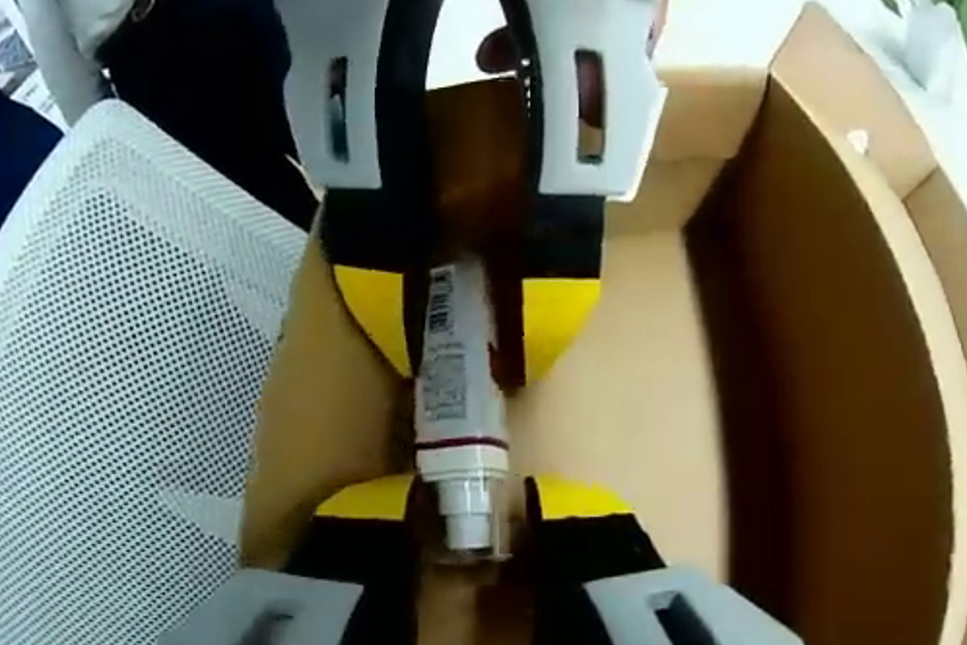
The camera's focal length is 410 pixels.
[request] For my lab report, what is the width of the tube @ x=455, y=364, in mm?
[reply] The tube @ x=455, y=364: about 29 mm.
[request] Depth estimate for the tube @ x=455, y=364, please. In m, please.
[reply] About 0.130 m from the camera.
